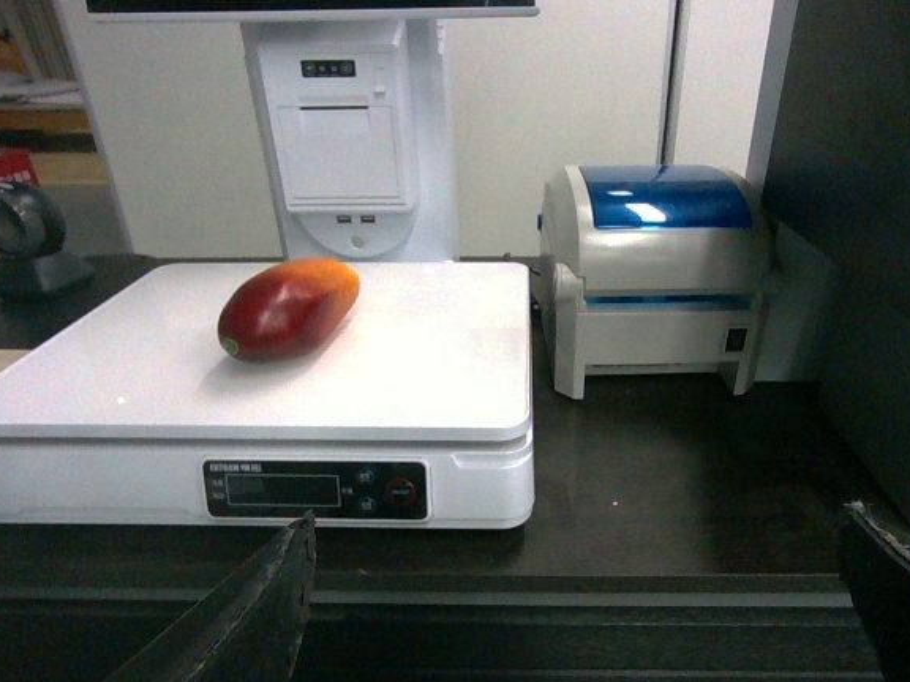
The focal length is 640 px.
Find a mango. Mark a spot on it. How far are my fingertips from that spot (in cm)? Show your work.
Where the fingertips would meet: pixel (567, 536), depth ≈ 10.1 cm
Mango: pixel (285, 311), depth ≈ 40.0 cm
Forward = object depth − fingertip depth = 40.0 − 10.1 = 29.9 cm
Right of the fingertips ≈ -15.0 cm
Down from the fingertips ≈ -7.3 cm
Straight-line distance = √(forward² + right² + down²) = √(29.9² + (-15.0)² + (-7.3)²) = 34.2 cm
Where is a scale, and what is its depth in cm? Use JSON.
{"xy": [210, 453], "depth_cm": 36.7}
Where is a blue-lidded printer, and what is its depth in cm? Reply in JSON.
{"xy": [653, 251], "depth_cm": 48.9}
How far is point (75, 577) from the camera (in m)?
0.382
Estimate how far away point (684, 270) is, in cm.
49.3
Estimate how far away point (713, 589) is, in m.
0.387
